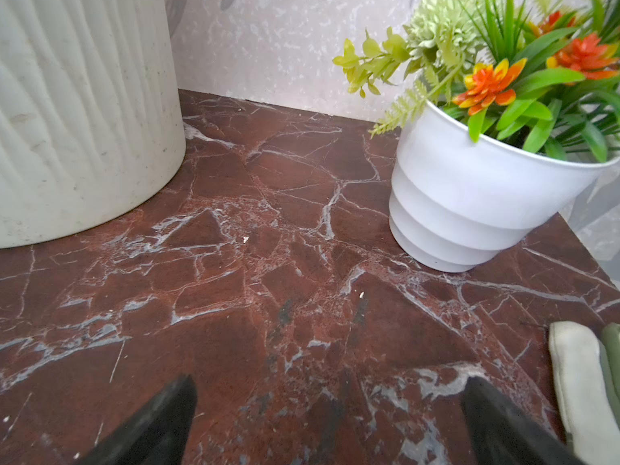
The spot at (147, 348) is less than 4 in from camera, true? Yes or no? no
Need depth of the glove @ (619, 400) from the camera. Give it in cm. 15.8 cm
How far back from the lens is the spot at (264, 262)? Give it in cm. 21.4 cm
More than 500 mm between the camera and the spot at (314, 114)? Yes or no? no
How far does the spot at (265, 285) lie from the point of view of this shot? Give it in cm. 20.1 cm
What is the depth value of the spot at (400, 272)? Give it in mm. 222 mm
